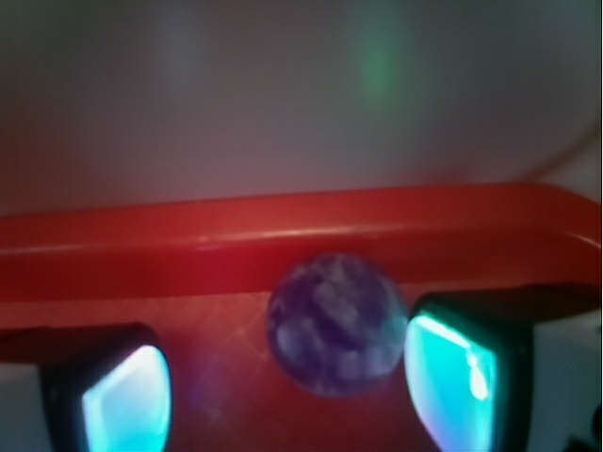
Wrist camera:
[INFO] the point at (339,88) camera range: 7.2 cm
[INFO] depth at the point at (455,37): 6.7 cm
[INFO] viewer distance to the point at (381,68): 7.0 cm
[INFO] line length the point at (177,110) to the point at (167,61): 1.1 cm
